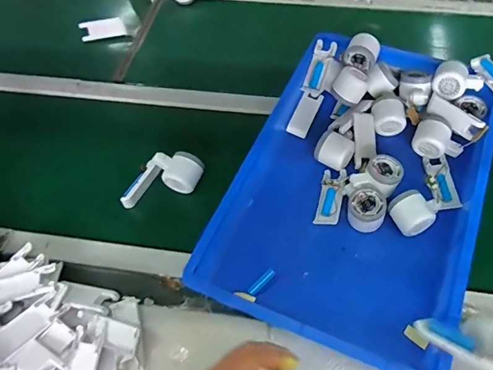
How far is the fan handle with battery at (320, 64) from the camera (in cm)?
78.2
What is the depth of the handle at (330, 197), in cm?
68.0
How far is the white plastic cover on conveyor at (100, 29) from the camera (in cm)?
94.3
